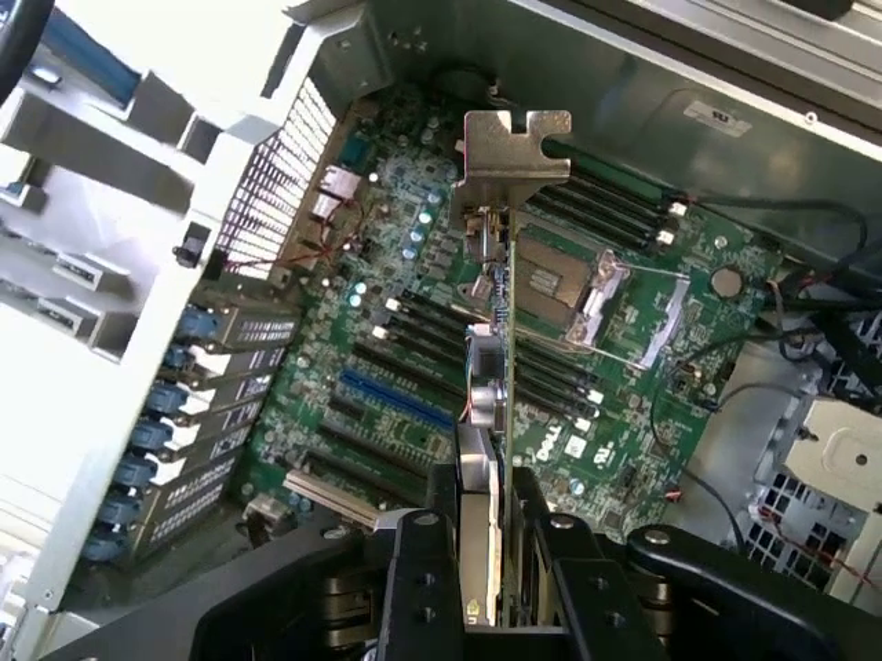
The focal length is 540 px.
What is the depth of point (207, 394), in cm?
28.8
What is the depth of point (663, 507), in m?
0.371
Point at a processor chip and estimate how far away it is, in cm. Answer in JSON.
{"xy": [553, 278], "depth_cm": 37.2}
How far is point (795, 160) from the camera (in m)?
0.255
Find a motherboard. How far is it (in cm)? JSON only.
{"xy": [636, 278], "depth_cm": 37.0}
